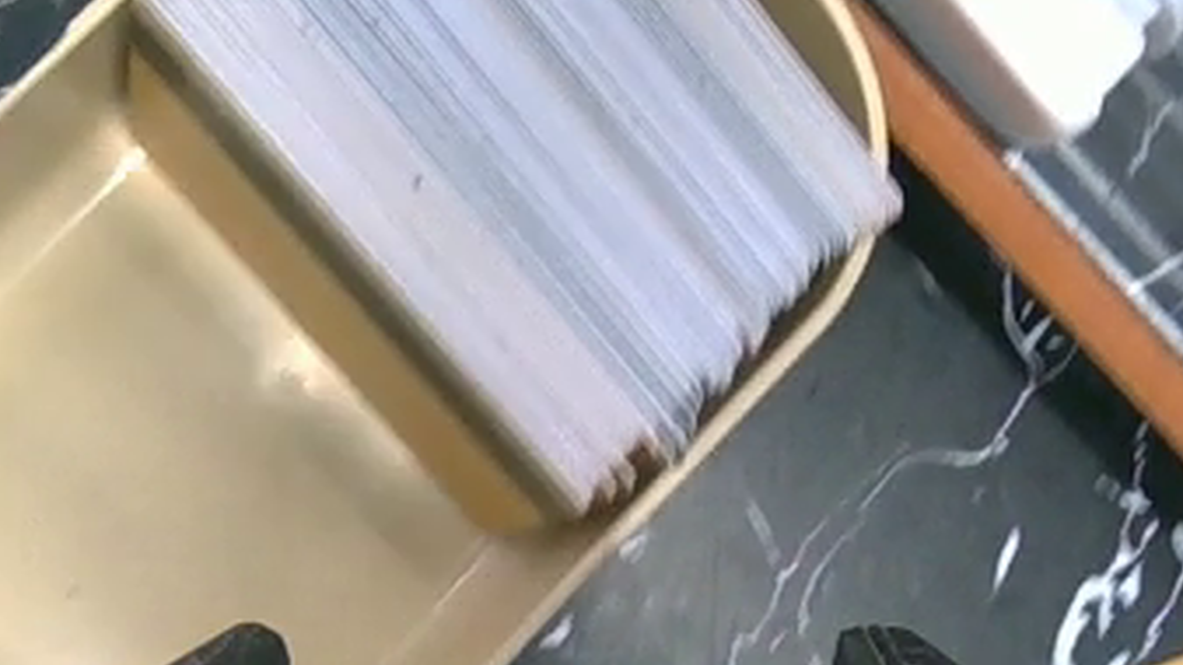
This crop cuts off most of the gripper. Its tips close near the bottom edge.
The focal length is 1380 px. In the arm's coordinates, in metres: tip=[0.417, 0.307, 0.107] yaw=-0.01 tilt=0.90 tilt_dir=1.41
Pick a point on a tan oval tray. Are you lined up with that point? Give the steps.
Tan oval tray: pixel (36, 442)
Going straight down, the gripper lands at: (502, 612)
Gap right in the picture: about -0.069 m
Gap up in the picture: about 0.024 m
Picture right, in the arm's axes = (cos(yaw), sin(yaw)) = (cos(-0.01), sin(-0.01)) = (1.000, -0.010)
Picture up, in the arm's axes = (-sin(yaw), cos(yaw)) = (0.010, 1.000)
Move = gap right * picture right + gap up * picture up = -0.069 * (1.000, -0.010) + 0.024 * (0.010, 1.000) = (-0.069, 0.025) m
Target = tip + move = (0.417, 0.307) + (-0.069, 0.025) = (0.348, 0.332) m
Length of the move = sqrt((-0.069)^2 + 0.025^2) = 0.073 m
Lined up (within 0.02 m)? 0.073 >= 0.02, so no
